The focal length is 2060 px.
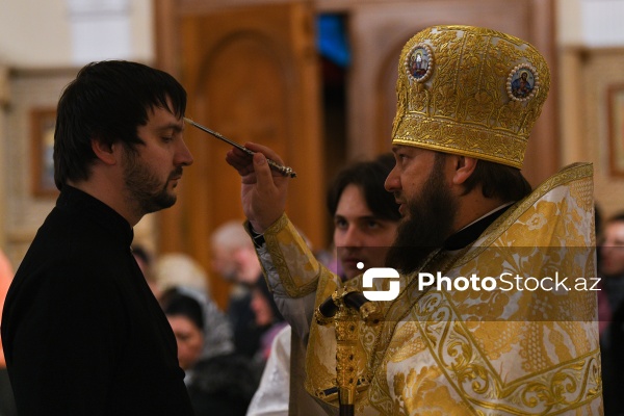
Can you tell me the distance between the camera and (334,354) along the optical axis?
5.99m

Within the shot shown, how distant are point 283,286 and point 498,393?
153 cm

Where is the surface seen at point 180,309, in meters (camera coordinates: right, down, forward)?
(-0.63, 0.49, 9.90)

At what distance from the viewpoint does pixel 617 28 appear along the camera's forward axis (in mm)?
15308

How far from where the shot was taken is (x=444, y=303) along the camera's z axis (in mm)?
5289

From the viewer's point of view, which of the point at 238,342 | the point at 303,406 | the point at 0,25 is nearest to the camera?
the point at 303,406

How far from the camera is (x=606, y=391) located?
9276 mm

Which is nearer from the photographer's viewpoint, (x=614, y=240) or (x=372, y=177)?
(x=372, y=177)

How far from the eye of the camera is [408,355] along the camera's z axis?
5.23 meters

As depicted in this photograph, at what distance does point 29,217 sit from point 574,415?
463 inches

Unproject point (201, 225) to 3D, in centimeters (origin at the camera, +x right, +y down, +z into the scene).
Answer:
(-87, 13, 1609)

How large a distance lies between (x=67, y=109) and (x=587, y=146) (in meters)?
11.1

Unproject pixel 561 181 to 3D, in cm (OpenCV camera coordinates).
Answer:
(62, -7, 515)

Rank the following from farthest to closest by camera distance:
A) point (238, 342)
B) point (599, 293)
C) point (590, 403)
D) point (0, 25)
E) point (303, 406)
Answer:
point (0, 25)
point (238, 342)
point (599, 293)
point (303, 406)
point (590, 403)

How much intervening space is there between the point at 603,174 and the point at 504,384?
1088 cm

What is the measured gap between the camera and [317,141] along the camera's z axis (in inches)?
618

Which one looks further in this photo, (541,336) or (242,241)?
(242,241)

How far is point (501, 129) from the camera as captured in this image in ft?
17.9

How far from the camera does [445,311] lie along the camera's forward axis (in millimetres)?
5249

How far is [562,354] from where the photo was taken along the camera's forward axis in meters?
4.91

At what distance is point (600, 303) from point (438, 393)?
19.1ft

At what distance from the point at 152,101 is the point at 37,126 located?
1154 cm

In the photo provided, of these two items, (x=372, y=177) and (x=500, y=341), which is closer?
(x=500, y=341)
